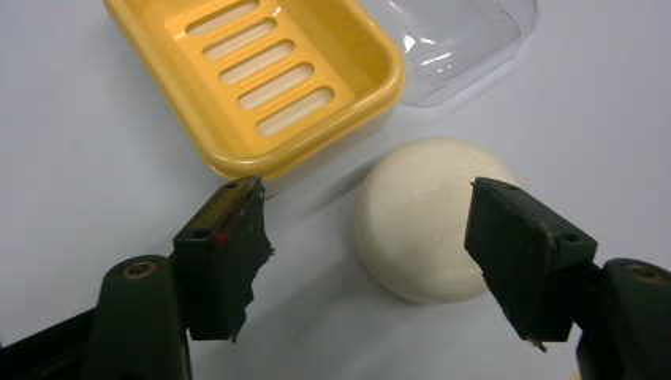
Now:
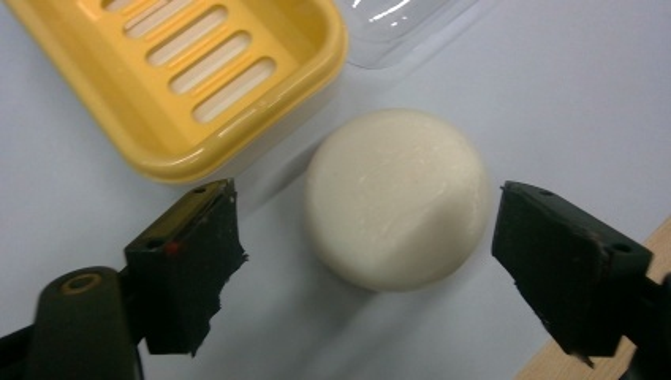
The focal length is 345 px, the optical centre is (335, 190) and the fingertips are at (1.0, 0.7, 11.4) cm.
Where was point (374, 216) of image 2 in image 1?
[426, 228]
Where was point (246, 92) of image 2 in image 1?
[303, 115]
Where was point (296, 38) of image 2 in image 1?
[355, 74]
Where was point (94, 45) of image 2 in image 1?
[176, 60]
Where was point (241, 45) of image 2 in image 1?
[303, 74]
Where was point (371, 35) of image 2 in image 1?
[419, 77]
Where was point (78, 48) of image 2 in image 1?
[166, 60]
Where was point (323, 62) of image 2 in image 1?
[386, 92]
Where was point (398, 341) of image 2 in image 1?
[425, 349]
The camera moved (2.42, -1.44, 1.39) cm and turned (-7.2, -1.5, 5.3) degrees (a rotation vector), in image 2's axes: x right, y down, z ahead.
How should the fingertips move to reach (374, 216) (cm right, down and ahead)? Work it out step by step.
Same point in image 1: (426, 228)
Lens distortion: small
Corrected for the turn = (426, 228) rotated by (7.2, 1.5, -5.3) degrees = (436, 176)
Parallax in x = 436 - 374 = 62 px
Pixels from centre = 436 - 335 = 101 px
Depth = (focal length × move right - pixels from centre × move ahead) / parallax = (345 × 2.42 - 101 × 1.39) / 62 = (834.9 - 140.39) / 62 = 694.51 / 62 = 11.2 cm
Right of the camera = (x - centre x) × depth / focal length = (374 - 335) × 11.2 / 345 = 1.3 cm
Down from the camera = (y - centre y) × depth / focal length = (216 - 190) × 11.2 / 345 = 0.8 cm
Offset = (right, down, depth) - fingertips = (1.3, 0.8, 11.2) - (1.0, 0.7, 11.4) = (0.3, 0.1, -0.2) cm
Between the fingers? yes
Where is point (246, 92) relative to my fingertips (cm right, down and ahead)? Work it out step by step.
Same point in image 1: (303, 115)
Lens distortion: small
Corrected for the turn = (303, 115) rotated by (7.2, 1.5, -5.3) degrees = (302, 71)
Parallax in x = 302 - 246 = 56 px
Pixels from centre = 302 - 335 = -33 px
Depth = (focal length × move right - pixels from centre × move ahead) / parallax = (345 × 2.42 - (-33) × 1.39) / 56 = (834.9 - (-45.87)) / 56 = 880.77 / 56 = 15.7 cm
Right of the camera = (x - centre x) × depth / focal length = (246 - 335) × 15.7 / 345 = -4.1 cm
Down from the camera = (y - centre y) × depth / focal length = (92 - 190) × 15.7 / 345 = -4.5 cm
Offset = (right, down, depth) - fingertips = (-4.1, -4.5, 15.7) - (1.0, 0.7, 11.4) = (-5.1, -5.2, 4.3) cm
Between the fingers? no
